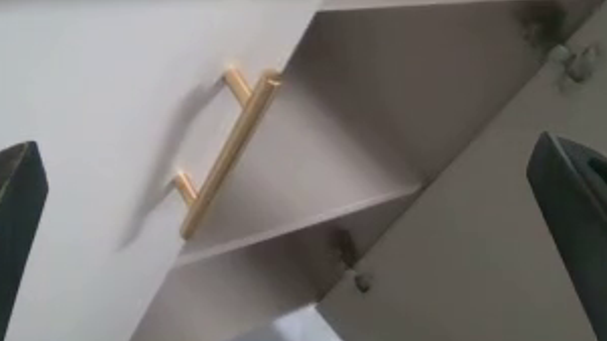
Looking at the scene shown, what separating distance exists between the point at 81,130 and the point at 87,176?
4.2cm

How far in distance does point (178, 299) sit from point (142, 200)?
1.580 ft

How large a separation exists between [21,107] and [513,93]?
534 millimetres

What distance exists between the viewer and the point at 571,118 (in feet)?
2.152

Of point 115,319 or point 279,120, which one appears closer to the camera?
point 115,319

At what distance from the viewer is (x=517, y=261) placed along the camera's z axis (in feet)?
2.434

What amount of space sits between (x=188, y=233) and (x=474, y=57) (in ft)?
1.378

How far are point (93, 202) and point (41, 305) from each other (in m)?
0.120

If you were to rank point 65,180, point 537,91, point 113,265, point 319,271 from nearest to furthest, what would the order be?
point 65,180 → point 113,265 → point 537,91 → point 319,271

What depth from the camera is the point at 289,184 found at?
69.3cm

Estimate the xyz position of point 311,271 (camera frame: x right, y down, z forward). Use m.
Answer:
(0.010, 0.147, 0.965)

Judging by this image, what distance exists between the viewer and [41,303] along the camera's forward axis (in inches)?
17.18

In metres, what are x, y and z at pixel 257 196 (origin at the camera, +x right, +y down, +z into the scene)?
(-0.048, 0.026, 0.661)

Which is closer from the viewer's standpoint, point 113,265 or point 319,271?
point 113,265

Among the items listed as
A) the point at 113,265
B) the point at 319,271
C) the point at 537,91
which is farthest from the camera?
the point at 319,271

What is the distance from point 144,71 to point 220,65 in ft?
0.153

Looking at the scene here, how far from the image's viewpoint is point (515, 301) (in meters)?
0.761

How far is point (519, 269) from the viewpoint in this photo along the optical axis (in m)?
0.743

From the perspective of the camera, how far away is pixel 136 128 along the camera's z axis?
336 millimetres

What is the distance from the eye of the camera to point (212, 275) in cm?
90.4

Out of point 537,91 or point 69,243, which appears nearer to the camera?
point 69,243

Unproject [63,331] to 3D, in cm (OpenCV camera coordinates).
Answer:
(-19.0, 12.8, 50.2)

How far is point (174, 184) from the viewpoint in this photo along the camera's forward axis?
0.412 metres
